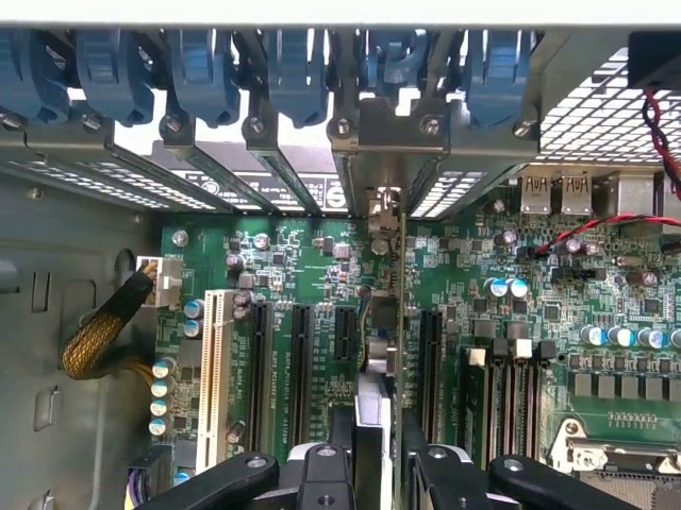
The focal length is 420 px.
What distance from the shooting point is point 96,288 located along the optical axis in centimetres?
17.6

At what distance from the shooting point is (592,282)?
199 millimetres

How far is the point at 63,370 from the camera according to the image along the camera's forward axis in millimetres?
158

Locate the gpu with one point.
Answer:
(399, 350)

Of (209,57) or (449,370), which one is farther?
(449,370)

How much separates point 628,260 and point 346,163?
6.44 inches

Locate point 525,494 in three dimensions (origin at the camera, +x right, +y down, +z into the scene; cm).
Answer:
(4.1, 5.2, 9.2)

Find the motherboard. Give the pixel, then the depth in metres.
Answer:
(309, 267), 0.208 metres

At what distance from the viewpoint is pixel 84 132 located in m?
0.10

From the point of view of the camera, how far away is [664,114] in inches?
4.65

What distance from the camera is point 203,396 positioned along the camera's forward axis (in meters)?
0.19

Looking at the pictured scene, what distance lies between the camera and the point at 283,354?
8.13 inches

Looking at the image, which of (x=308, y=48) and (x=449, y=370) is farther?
(x=449, y=370)

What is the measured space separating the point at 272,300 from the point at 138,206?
0.250 ft

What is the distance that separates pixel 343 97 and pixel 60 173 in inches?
3.64

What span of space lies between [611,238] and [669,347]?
5.8 centimetres

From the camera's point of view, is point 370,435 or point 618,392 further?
point 618,392

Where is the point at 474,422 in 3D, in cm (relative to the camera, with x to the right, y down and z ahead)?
(6.1, 7.4, 18.9)

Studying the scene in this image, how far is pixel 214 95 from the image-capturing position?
0.09m
